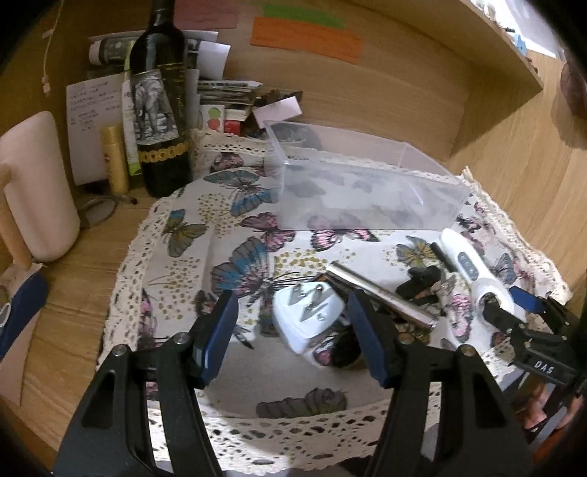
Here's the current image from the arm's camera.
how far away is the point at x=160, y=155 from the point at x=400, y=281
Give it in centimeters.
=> I get 28.5 centimetres.
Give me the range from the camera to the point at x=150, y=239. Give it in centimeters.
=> 18.2 centimetres from the camera.
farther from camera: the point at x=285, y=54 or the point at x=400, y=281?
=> The point at x=285, y=54 is farther.
